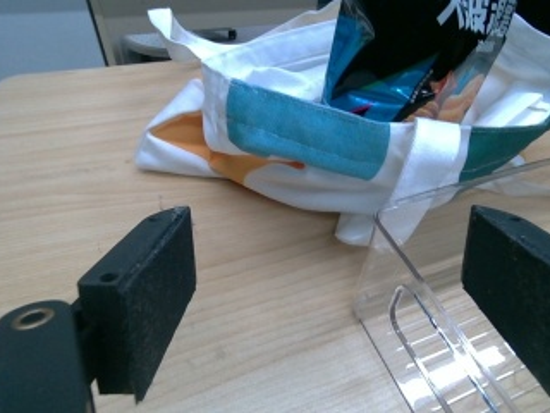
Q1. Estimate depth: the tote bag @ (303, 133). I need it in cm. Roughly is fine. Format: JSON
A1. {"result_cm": 20}

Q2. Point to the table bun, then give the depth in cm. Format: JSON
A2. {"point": null, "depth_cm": null}

